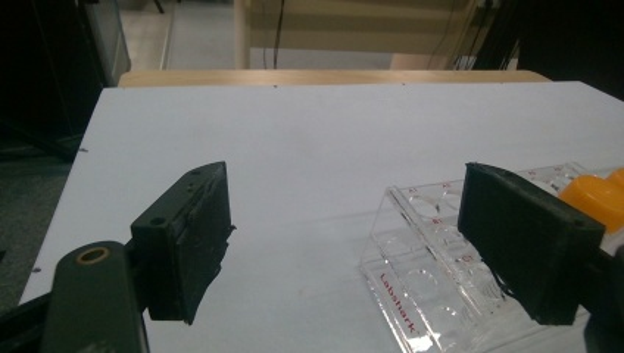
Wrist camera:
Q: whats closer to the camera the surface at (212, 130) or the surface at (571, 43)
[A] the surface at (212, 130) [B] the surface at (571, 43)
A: [A] the surface at (212, 130)
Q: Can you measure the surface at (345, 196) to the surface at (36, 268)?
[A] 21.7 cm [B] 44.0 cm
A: [A] 21.7 cm
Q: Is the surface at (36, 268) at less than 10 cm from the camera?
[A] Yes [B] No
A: [B] No
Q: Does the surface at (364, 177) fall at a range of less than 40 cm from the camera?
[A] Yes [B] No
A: [A] Yes
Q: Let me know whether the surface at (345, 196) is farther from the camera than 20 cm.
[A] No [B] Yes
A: [B] Yes
